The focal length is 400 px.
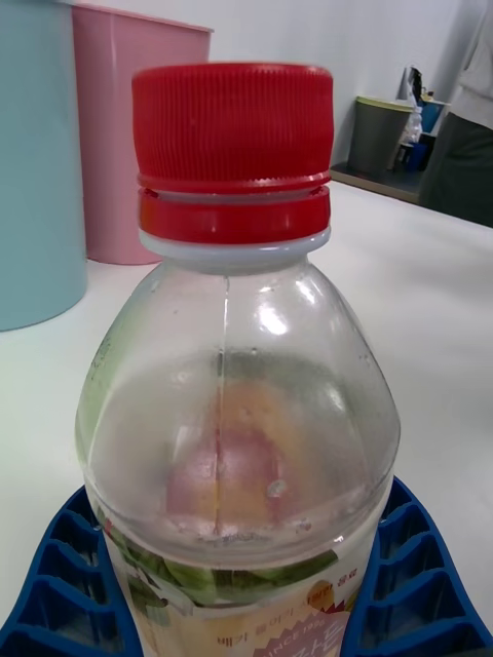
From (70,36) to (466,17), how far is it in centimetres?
378.3

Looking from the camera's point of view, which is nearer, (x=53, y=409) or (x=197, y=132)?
(x=197, y=132)

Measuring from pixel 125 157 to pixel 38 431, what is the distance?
25.4 cm

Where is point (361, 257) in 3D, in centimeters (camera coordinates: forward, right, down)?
(55.5, 16.0, -10.1)

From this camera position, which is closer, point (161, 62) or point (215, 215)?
point (215, 215)

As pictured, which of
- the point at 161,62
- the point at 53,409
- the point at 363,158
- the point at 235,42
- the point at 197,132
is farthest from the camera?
the point at 363,158

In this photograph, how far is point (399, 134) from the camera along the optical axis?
1478mm

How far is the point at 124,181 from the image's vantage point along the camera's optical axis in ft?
1.265

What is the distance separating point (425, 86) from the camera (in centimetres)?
256.8

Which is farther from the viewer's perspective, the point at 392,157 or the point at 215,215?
the point at 392,157

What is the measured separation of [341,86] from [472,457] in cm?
132.4

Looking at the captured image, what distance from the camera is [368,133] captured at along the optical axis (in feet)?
4.822

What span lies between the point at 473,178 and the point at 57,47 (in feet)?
3.126

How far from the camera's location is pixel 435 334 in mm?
414

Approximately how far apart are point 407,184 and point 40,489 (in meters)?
1.573

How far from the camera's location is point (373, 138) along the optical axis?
4.819 ft

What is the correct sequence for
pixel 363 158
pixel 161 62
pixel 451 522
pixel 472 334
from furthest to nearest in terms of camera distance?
pixel 363 158
pixel 472 334
pixel 161 62
pixel 451 522

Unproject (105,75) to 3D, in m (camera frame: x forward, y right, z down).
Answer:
(0.330, -0.115, -0.211)

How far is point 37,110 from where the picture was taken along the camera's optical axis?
10.17 inches

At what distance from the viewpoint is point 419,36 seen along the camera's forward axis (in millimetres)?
1906

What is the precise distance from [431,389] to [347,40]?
1.242 meters

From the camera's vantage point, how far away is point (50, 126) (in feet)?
0.892

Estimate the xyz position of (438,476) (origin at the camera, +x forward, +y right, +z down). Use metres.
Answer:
(0.266, 0.128, 0.097)
